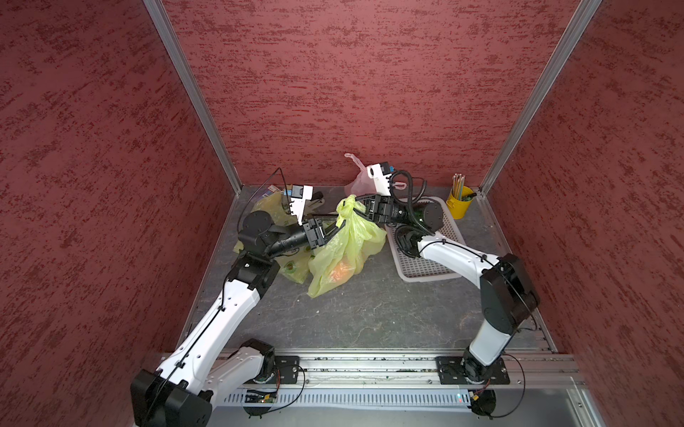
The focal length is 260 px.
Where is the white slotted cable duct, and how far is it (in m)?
(235, 397), 0.716 m
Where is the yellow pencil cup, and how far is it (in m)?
(460, 209), 1.071 m
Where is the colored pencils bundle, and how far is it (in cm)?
(458, 179), 102.4 cm
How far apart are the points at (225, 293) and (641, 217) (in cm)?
92.9
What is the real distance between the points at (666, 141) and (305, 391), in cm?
105.1
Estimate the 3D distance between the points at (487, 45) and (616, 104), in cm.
37.8
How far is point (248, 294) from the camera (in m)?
0.491
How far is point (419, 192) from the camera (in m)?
0.586
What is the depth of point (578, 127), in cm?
76.6
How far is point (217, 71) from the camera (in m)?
0.860
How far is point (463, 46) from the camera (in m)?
0.798
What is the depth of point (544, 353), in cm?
82.6
